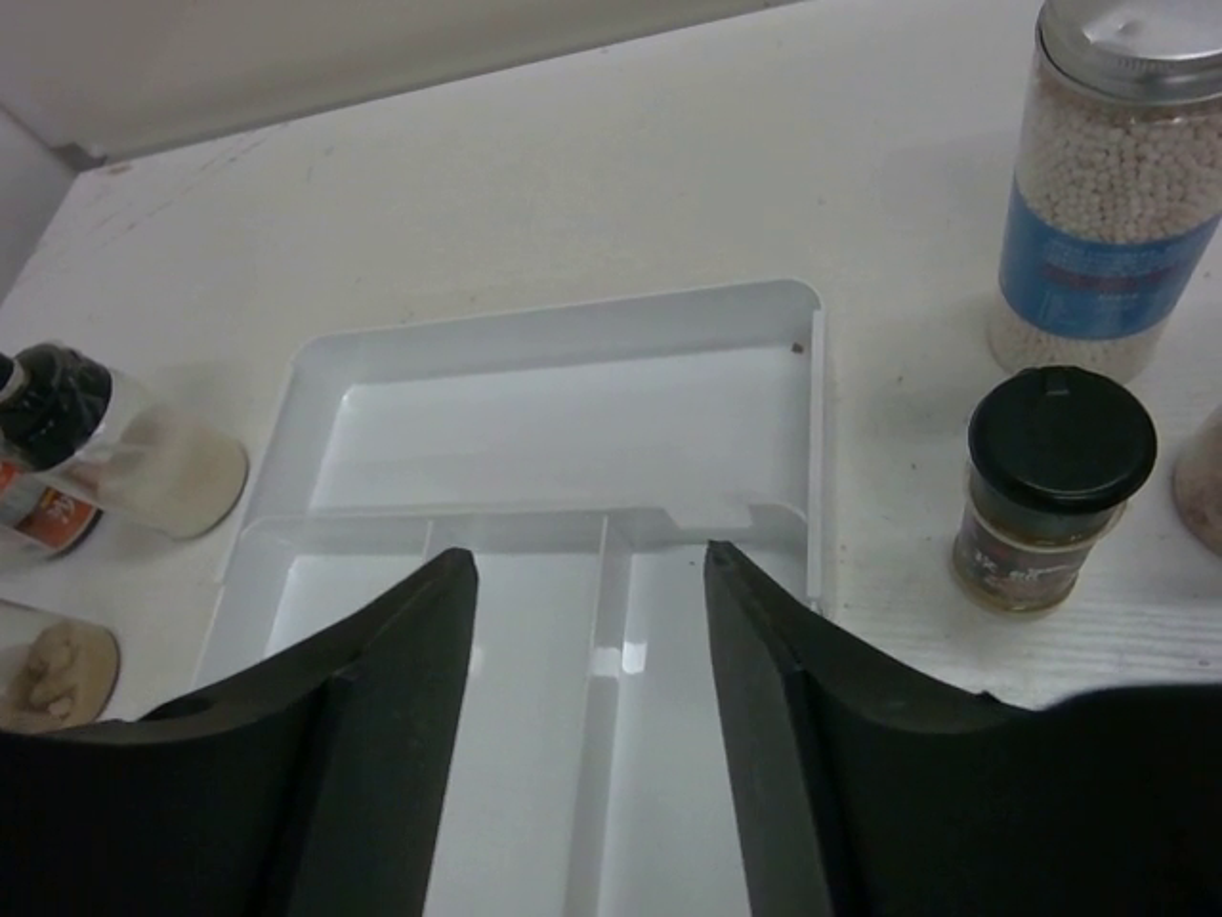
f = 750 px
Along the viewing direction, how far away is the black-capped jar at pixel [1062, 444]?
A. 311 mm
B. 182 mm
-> B
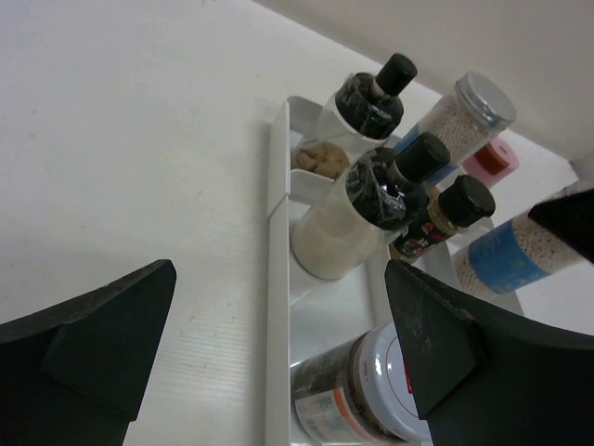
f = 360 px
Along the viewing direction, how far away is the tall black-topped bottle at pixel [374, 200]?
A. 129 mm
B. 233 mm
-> B
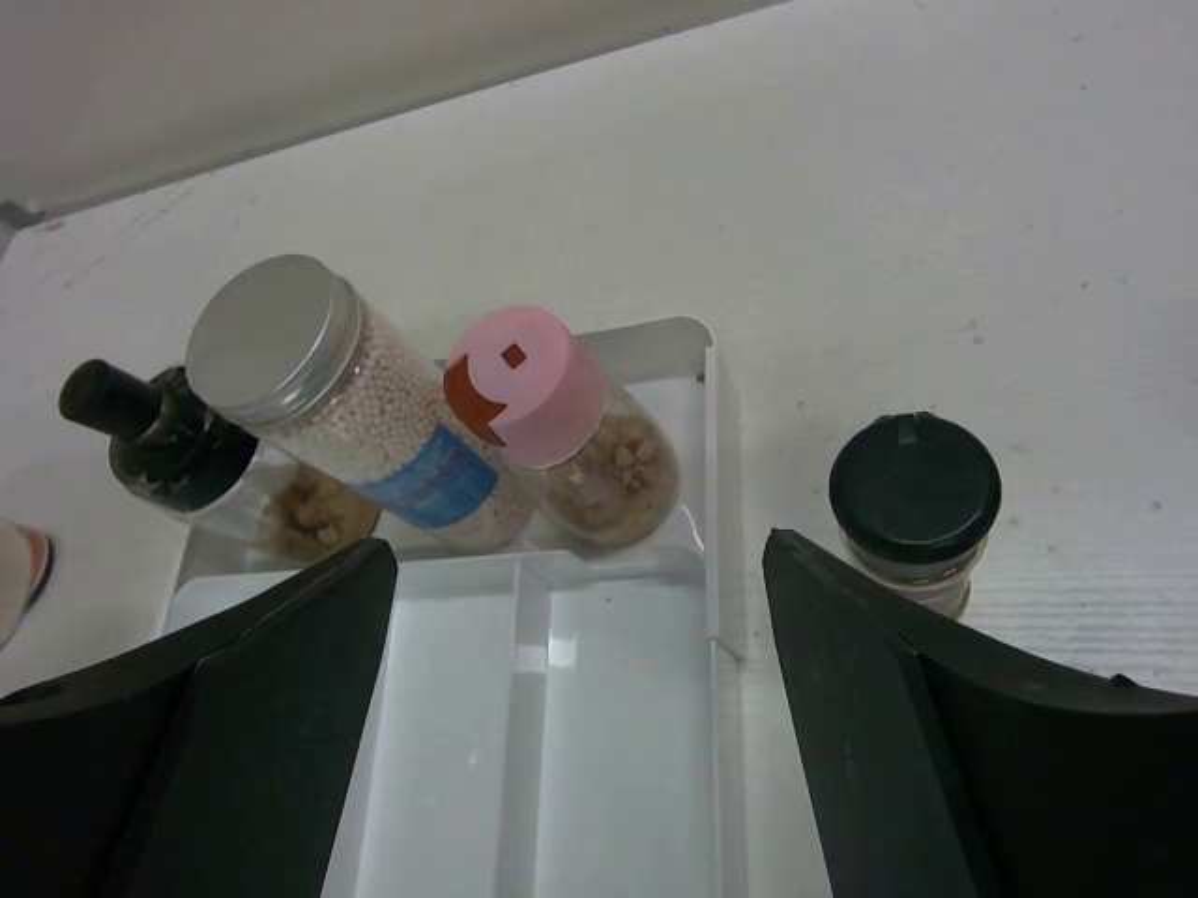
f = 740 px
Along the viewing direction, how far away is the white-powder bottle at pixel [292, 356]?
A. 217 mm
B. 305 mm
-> A
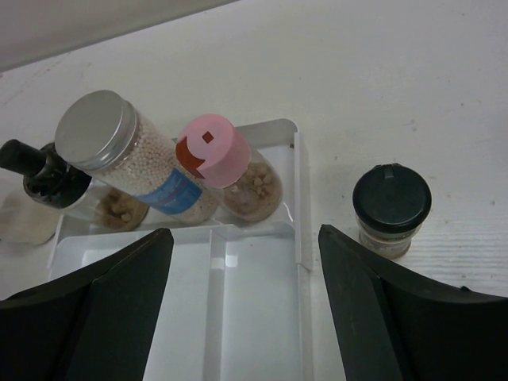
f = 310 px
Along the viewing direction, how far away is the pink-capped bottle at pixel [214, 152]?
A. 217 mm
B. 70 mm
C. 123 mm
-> A
